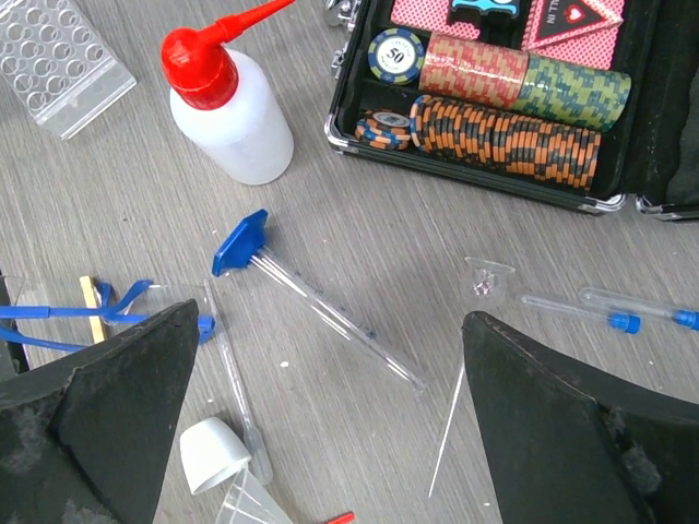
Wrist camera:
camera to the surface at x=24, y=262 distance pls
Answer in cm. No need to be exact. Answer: 37 centimeters
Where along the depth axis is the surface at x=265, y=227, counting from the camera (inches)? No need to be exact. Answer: 14 inches
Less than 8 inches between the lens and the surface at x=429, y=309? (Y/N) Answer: N
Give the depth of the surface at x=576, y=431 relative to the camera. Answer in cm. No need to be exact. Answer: 8 centimeters
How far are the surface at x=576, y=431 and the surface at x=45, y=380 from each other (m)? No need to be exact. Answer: 0.09 meters
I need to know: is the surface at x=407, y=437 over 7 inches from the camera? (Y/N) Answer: Y
